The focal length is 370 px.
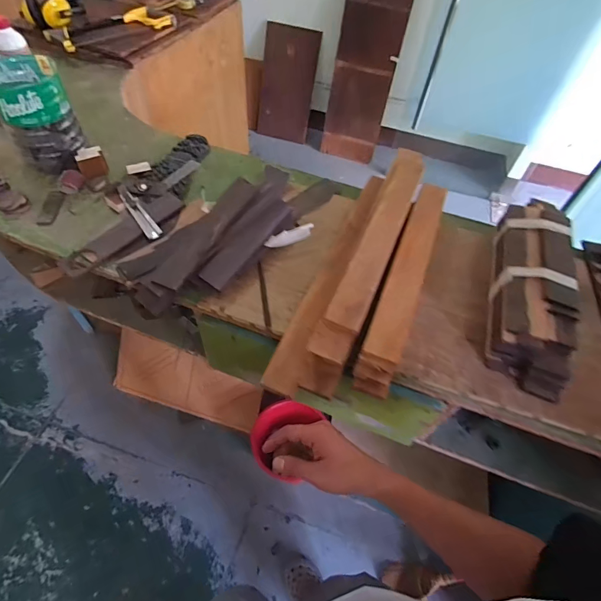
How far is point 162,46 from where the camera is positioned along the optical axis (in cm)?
128.5

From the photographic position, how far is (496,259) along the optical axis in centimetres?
72.3

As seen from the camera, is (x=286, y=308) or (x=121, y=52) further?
(x=121, y=52)

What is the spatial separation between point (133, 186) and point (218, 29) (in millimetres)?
1129

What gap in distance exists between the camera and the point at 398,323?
0.582 meters

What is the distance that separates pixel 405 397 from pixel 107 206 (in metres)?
0.725

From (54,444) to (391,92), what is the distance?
2614 mm

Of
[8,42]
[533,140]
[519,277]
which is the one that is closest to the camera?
[519,277]

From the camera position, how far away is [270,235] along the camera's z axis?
2.393 ft

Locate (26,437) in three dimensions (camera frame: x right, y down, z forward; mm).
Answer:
(-1096, 550, 1494)

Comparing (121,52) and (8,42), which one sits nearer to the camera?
(8,42)

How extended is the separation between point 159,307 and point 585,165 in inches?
95.54

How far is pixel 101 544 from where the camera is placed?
1.309 meters

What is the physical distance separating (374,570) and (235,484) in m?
0.563

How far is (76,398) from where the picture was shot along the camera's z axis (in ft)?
5.235

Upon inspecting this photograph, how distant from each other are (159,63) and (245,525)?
168.2cm

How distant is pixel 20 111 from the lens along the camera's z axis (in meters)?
0.732

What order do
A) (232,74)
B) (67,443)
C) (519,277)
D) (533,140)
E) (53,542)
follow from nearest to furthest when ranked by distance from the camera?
(519,277)
(53,542)
(67,443)
(232,74)
(533,140)

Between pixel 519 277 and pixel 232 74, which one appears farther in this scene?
pixel 232 74

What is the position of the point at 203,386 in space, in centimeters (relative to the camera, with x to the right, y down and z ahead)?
(-39.6, 35.0, 151.9)

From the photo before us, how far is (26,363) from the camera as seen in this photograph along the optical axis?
165.9cm

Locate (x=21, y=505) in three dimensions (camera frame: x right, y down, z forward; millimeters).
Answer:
(-1014, 744, 1356)

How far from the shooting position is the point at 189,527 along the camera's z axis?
1.357 metres
